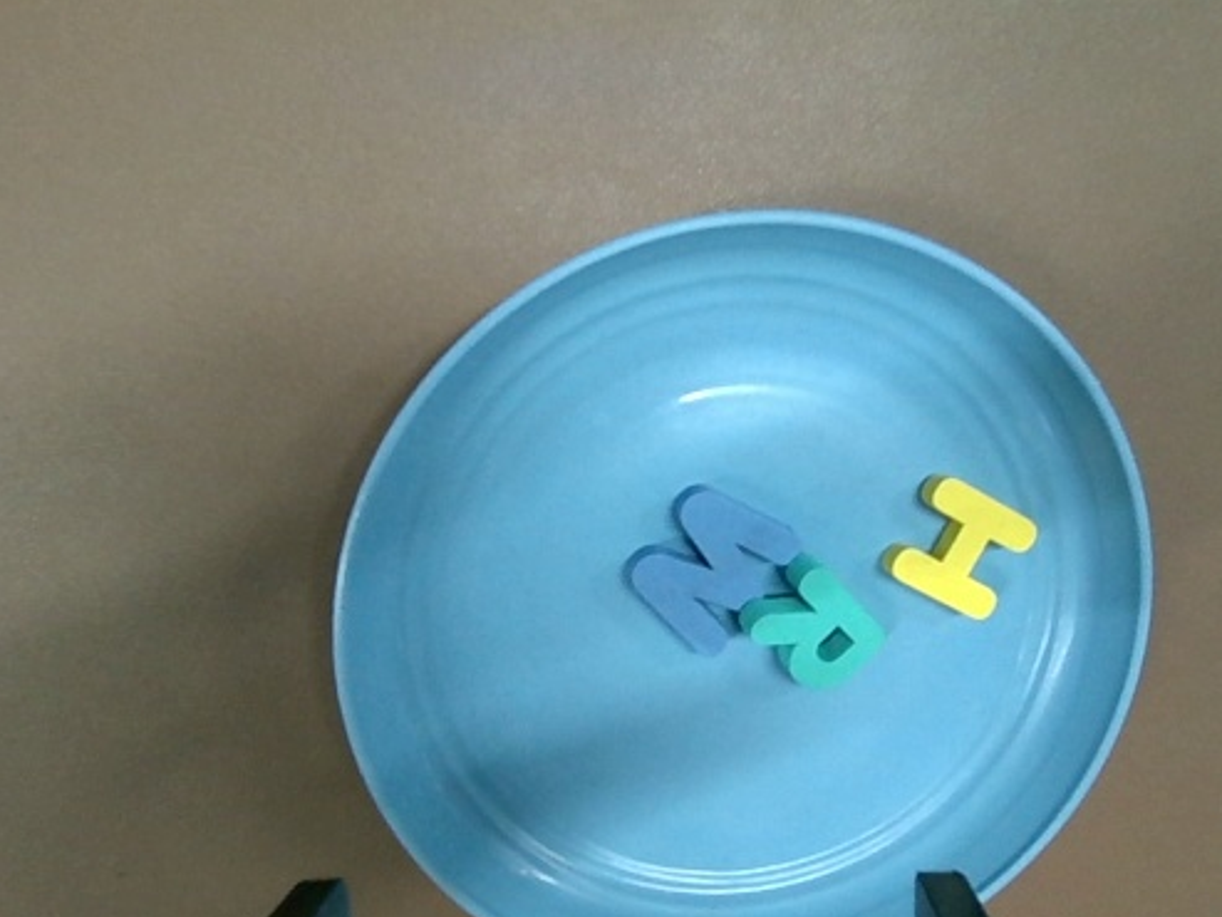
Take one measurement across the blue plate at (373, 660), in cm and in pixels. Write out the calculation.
Real span ≈ 19.5 cm
Opposite edges: (335, 602), (1151, 602)
Span in the image = 1151 - 335 = 816 px
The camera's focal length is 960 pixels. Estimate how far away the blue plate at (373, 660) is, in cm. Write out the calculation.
Depth = focal length × real span / span in the image = 960 × 19.5 / 816 = 22.9 cm
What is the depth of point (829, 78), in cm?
22.2
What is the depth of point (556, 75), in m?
0.213
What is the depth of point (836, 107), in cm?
22.4
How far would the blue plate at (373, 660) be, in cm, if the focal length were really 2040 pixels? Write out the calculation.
Depth = focal length × real span / span in the image = 2040 × 19.5 / 816 = 48.8 cm
